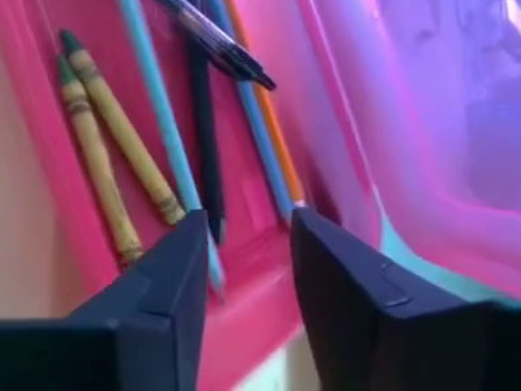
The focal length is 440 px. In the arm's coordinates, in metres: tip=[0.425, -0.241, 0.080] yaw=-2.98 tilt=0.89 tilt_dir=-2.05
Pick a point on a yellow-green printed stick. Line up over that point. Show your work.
Yellow-green printed stick: at (127, 244)
Where the gripper would land: (128, 248)
Gap right in the image ≈ -0.001 m
Gap up in the image ≈ 0.001 m
Image right, in the arm's axes = (cos(yaw), sin(yaw)) = (cos(-2.98), sin(-2.98)) = (-0.987, -0.161)
Image up, in the arm's axes = (-sin(yaw), cos(yaw)) = (0.161, -0.987)
Move = gap right × image right + gap up × image up = -0.001 × (-0.987, -0.161) + 0.001 × (0.161, -0.987) = (0.001, -0.001) m
Target = tip + move = (0.425, -0.241) + (0.001, -0.001) = (0.426, -0.242) m
Distance to move = √(0.001² + (-0.001)²) = 0.001 m
Lined up already (within 0.02 m)? 0.001 < 0.02, so yes
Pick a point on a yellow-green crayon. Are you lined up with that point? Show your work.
Yellow-green crayon: at (107, 104)
Where the gripper would land: (128, 248)
Gap right in the image ≈ -0.013 m
Gap up in the image ≈ 0.054 m
Image right, in the arm's axes = (cos(yaw), sin(yaw)) = (cos(-2.98), sin(-2.98)) = (-0.987, -0.161)
Image up, in the arm's axes = (-sin(yaw), cos(yaw)) = (0.161, -0.987)
Move = gap right × image right + gap up × image up = -0.013 × (-0.987, -0.161) + 0.054 × (0.161, -0.987) = (0.022, -0.051) m
Target = tip + move = (0.425, -0.241) + (0.022, -0.051) = (0.447, -0.292) m
Distance to move = √(0.022² + (-0.051)²) = 0.056 m
Lined up (within 0.02 m)? 0.056 ≥ 0.02, so no
